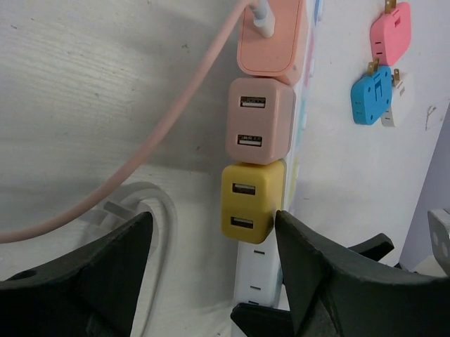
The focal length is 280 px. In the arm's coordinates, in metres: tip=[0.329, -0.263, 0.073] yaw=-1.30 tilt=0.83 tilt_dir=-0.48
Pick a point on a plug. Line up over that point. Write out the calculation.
Plug: pixel (252, 203)
Where the gripper would land: (165, 185)
Offset right in the picture ≈ 0.013 m
Offset up in the picture ≈ 0.009 m, after correcting for the viewing angle (in raw pixels, the point is below the landing spot)
Picture right, in the arm's axes = (cos(yaw), sin(yaw)) = (cos(-1.30), sin(-1.30)) = (0.267, -0.964)
Picture up, in the arm's axes = (-sin(yaw), cos(yaw)) = (0.964, 0.267)
Move = offset right × picture right + offset up × picture up = 0.013 × (0.267, -0.964) + 0.009 × (0.964, 0.267) = (0.012, -0.010) m
Target = tip + move = (0.329, -0.263) + (0.012, -0.010) = (0.341, -0.273) m
Length of the move = √(0.012² + (-0.010)²) = 0.016 m
Lined up to begin with (within 0.02 m)? 0.016 < 0.02, so yes
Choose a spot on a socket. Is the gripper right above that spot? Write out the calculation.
Socket: pixel (254, 277)
Where the gripper would land: (165, 185)
Offset right in the picture ≈ 0.040 m
Offset up in the picture ≈ -0.063 m
Picture right, in the arm's axes = (cos(yaw), sin(yaw)) = (cos(-1.30), sin(-1.30)) = (0.267, -0.964)
Picture up, in the arm's axes = (-sin(yaw), cos(yaw)) = (0.964, 0.267)
Move = offset right × picture right + offset up × picture up = 0.040 × (0.267, -0.964) + (-0.063) × (0.964, 0.267) = (-0.050, -0.055) m
Target = tip + move = (0.329, -0.263) + (-0.050, -0.055) = (0.279, -0.318) m
Length of the move = √((-0.050)² + (-0.055)²) = 0.074 m
Lined up (within 0.02 m)? 0.074 ≥ 0.02, so no
